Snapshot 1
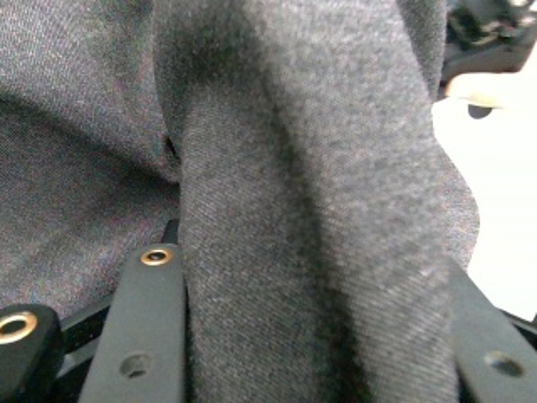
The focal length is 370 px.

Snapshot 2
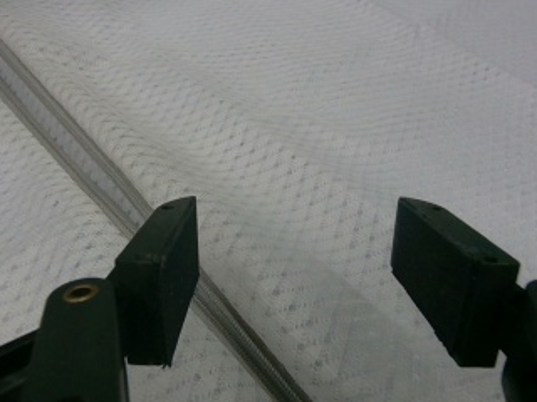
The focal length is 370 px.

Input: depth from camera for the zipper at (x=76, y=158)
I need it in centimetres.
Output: 16.2 cm
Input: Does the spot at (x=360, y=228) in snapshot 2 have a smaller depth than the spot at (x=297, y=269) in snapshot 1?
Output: no
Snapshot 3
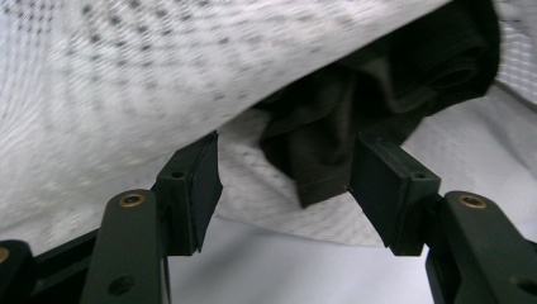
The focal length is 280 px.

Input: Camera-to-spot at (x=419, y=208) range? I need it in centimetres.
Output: 7.4 cm
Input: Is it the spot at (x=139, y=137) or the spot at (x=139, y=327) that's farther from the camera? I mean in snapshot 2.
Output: the spot at (x=139, y=137)
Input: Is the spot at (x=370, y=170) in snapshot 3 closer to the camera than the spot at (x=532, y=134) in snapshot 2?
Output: yes
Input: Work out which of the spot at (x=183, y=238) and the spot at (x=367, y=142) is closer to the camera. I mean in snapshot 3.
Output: the spot at (x=183, y=238)
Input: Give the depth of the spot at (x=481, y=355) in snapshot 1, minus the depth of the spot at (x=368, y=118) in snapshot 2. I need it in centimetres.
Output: -13.6 cm
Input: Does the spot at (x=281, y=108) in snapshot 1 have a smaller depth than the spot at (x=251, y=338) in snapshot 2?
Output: yes
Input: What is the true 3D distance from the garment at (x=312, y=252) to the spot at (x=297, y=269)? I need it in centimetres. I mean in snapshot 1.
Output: 0.5 cm
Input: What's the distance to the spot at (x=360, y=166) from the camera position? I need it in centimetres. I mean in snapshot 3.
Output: 9.9 cm
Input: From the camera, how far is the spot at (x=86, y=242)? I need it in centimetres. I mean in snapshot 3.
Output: 6.8 cm
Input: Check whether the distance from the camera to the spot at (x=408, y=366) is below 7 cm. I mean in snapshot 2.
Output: no
